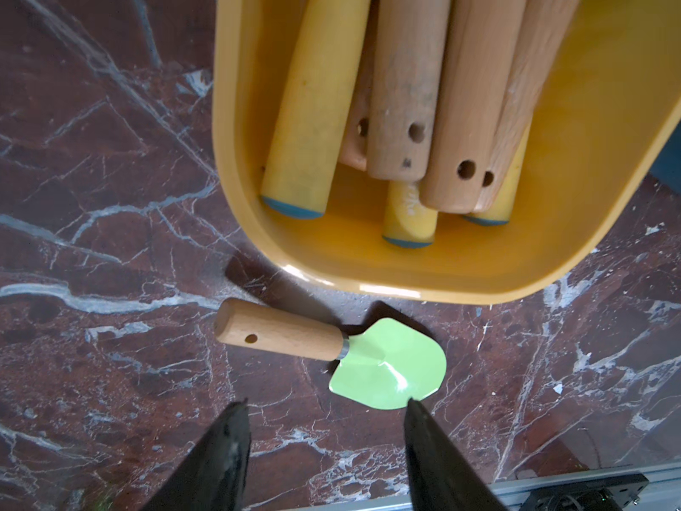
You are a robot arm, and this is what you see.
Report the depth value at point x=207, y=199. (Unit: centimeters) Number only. 14.9
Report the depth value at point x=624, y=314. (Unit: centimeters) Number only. 27.4
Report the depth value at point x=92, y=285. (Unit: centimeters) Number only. 15.3
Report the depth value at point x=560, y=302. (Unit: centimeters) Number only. 24.8
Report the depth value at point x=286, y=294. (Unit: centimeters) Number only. 18.4
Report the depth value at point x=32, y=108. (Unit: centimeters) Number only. 11.6
